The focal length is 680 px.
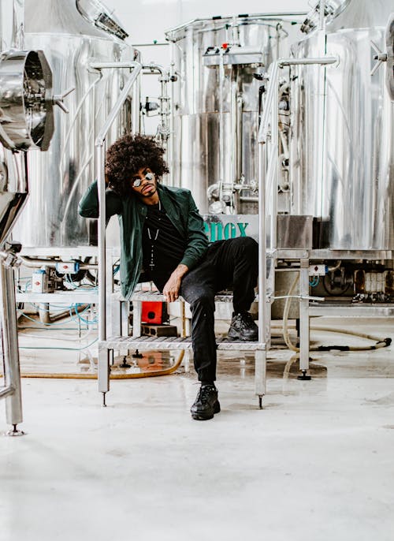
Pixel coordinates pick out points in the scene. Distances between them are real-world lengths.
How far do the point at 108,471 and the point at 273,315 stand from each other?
3086 mm

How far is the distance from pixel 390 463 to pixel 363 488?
280mm

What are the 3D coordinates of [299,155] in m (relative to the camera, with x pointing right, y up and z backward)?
(0.61, 0.68, -4.01)

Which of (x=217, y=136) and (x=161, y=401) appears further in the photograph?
(x=217, y=136)

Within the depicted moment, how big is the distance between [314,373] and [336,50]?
180cm

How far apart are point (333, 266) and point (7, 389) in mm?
2358

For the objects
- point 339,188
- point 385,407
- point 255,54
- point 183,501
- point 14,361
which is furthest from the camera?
point 255,54

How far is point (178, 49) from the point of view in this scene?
17.1 feet

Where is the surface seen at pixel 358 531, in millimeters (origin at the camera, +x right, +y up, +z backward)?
(399, -644, -1684)

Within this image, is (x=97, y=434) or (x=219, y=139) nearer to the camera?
(x=97, y=434)

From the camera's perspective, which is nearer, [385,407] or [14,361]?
[14,361]

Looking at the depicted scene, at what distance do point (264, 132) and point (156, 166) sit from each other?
707mm

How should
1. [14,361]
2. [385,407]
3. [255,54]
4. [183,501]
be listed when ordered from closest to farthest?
[183,501], [14,361], [385,407], [255,54]

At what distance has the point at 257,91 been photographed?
193 inches

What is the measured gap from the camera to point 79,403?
3.09m

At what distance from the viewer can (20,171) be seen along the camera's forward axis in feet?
7.24

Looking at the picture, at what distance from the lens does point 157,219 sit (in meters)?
3.30

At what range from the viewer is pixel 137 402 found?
10.2 ft

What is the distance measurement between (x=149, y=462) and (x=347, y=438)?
0.77 m

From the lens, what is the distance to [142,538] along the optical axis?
165 centimetres

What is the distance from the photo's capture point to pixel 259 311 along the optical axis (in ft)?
9.53

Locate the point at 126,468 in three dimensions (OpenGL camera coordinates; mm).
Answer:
(-224, -628, -2158)

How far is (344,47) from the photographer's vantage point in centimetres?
376
